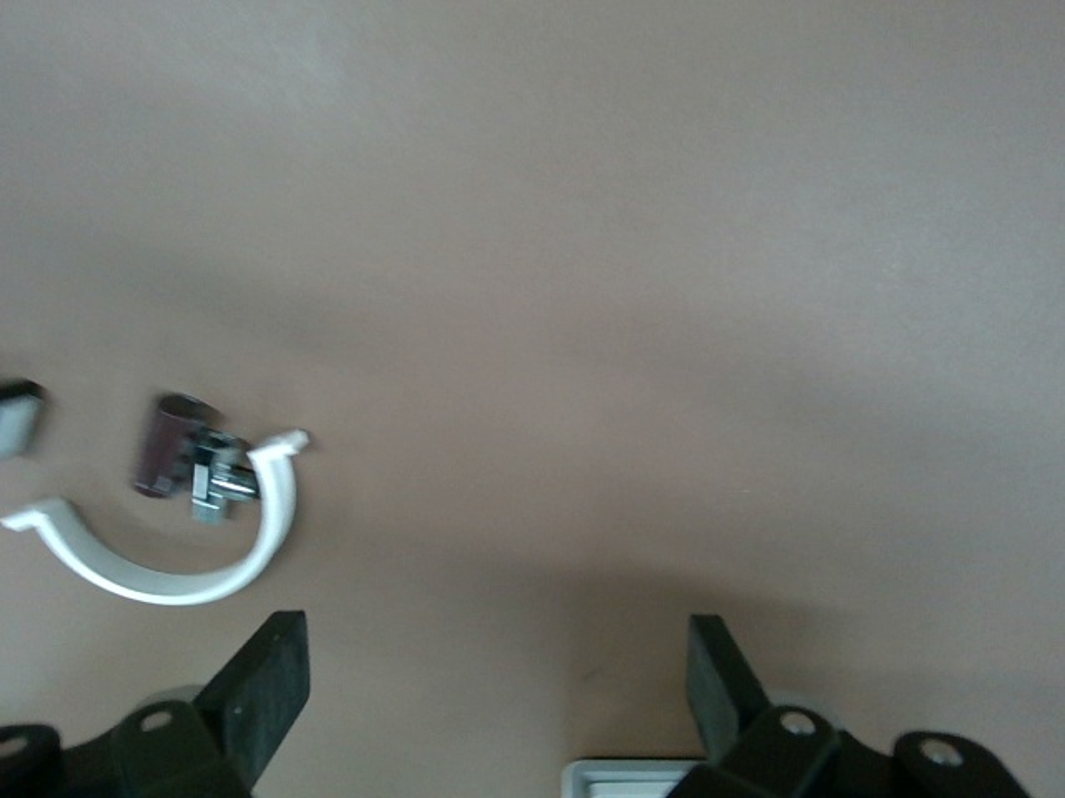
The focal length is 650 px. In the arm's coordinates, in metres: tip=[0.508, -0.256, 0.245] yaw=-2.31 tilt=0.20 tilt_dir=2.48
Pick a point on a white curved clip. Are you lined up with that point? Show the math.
White curved clip: pixel (50, 516)
Going straight down, the gripper lands at: (513, 391)
Gap right in the image ≈ -0.300 m
Gap up in the image ≈ -0.072 m
Image right, in the arm's axes = (cos(yaw), sin(yaw)) = (cos(-2.31), sin(-2.31)) = (-0.674, -0.739)
Image up, in the arm's axes = (-sin(yaw), cos(yaw)) = (0.739, -0.674)
Move = gap right * image right + gap up * image up = -0.300 * (-0.674, -0.739) + (-0.072) * (0.739, -0.674) = (0.149, 0.270) m
Goal = tip + move = (0.508, -0.256) + (0.149, 0.270) = (0.657, 0.014) m
Length of the move = sqrt(0.149^2 + 0.270^2) = 0.308 m
Lined up (within 0.02 m)? 0.308 >= 0.02, so no
